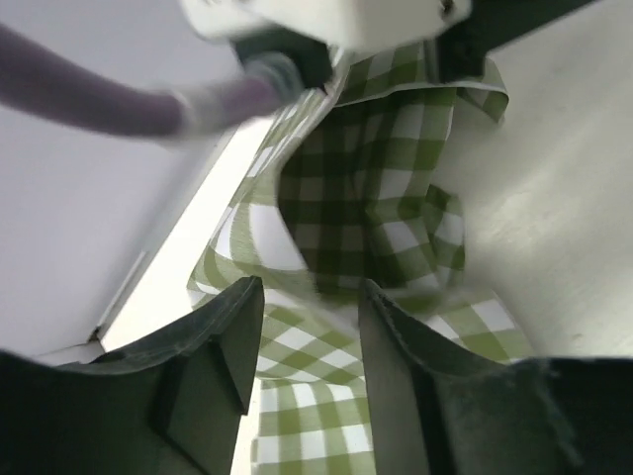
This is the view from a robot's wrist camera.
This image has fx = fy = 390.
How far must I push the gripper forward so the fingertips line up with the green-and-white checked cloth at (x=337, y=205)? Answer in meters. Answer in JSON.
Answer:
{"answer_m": 0.193}
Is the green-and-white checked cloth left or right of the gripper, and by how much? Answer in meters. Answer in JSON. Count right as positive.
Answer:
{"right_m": 0.021}
